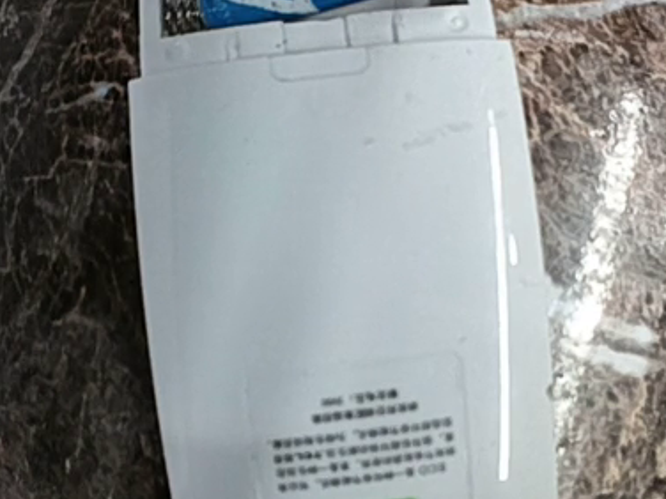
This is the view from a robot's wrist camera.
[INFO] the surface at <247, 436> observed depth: 0.076 metres
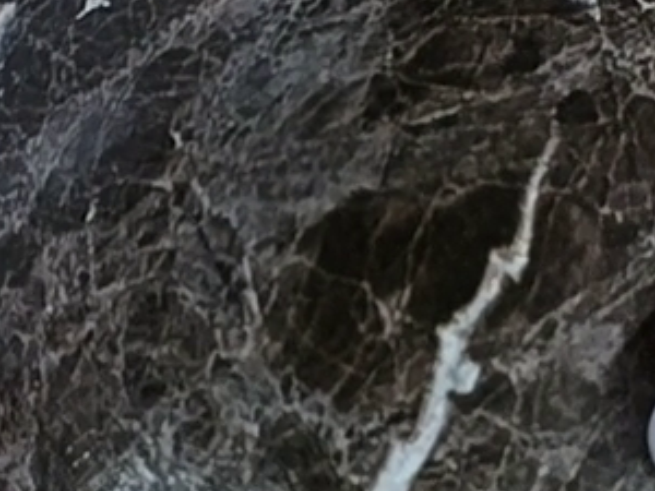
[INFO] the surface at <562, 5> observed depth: 0.108 metres
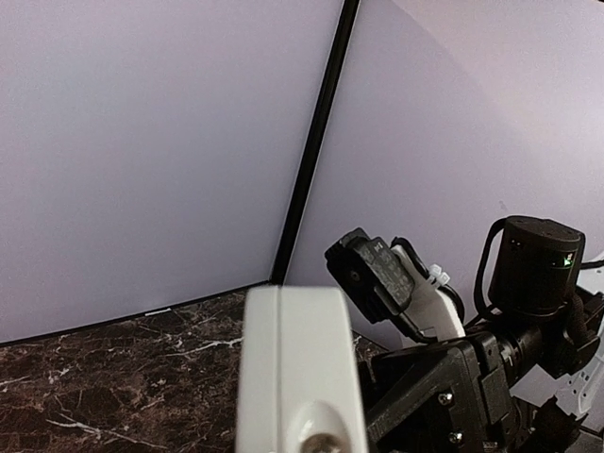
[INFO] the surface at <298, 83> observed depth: 0.749 metres
